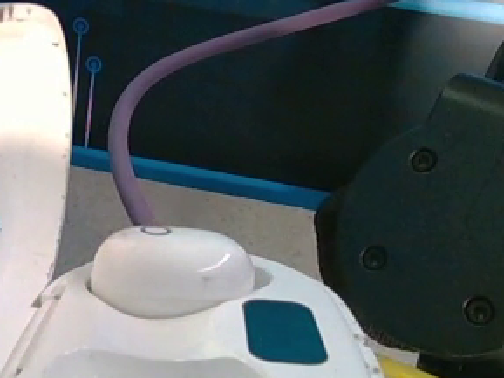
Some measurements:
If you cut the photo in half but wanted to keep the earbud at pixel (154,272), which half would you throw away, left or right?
right
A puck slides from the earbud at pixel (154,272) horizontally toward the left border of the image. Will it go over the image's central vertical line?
no
